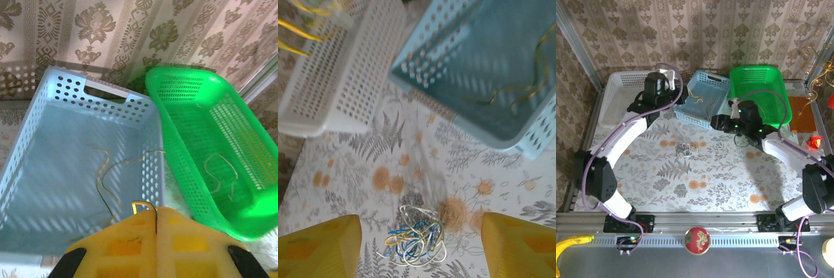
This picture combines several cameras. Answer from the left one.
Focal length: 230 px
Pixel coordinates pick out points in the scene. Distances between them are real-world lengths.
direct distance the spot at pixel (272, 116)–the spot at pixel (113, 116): 540 mm
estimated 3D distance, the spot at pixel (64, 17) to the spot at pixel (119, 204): 307 mm
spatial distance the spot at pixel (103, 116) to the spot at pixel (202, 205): 256 mm
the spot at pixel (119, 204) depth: 377 mm
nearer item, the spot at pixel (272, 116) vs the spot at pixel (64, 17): the spot at pixel (64, 17)
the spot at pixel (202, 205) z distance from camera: 375 mm
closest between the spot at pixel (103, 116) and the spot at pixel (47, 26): the spot at pixel (47, 26)
